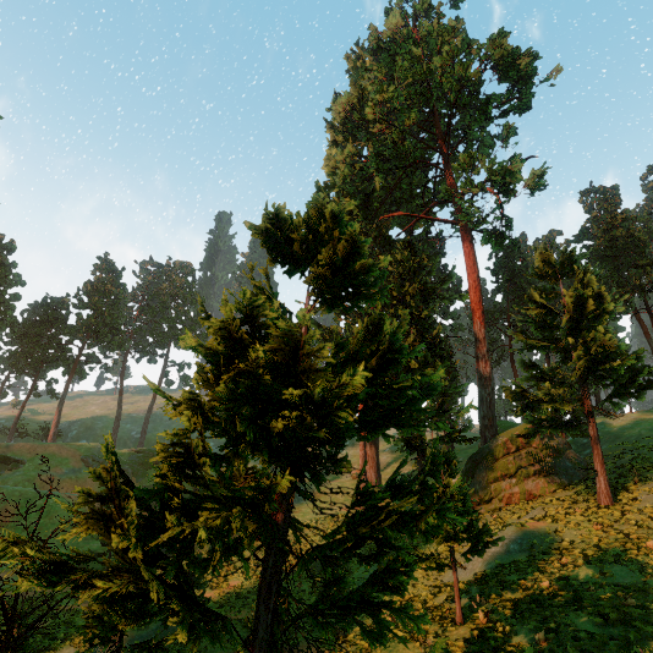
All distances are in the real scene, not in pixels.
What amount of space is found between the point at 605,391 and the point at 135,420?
93.3 meters

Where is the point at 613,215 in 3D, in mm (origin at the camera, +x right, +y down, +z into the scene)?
(34935, -13419, 45890)

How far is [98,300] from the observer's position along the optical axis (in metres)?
62.1

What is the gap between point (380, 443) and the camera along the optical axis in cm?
6789

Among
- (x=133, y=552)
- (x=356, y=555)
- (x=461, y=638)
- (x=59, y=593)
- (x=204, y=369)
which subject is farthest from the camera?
(x=59, y=593)

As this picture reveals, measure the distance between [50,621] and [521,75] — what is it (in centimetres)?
5204

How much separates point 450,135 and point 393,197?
8.92 m

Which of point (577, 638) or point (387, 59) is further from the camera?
point (387, 59)

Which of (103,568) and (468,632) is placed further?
(103,568)

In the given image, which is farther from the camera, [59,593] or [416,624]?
[59,593]

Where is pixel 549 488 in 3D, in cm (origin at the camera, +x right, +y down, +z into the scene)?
(1632, 1180, 2713)

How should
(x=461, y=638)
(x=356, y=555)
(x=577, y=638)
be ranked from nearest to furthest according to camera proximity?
(x=356, y=555), (x=577, y=638), (x=461, y=638)

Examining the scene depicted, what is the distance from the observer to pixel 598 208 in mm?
59178

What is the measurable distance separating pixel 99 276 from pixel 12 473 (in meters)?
31.9

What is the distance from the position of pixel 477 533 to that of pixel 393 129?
40.2 metres

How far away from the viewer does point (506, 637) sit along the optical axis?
37.6 ft

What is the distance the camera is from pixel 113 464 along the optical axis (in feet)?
15.8

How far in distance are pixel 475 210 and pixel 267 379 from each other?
30.4 meters

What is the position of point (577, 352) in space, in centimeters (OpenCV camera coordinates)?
(1425, 149, 2121)

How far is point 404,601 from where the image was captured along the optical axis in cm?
1906

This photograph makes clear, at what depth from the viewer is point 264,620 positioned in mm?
5622

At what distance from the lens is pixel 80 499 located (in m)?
4.94

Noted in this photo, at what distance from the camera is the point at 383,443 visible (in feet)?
223
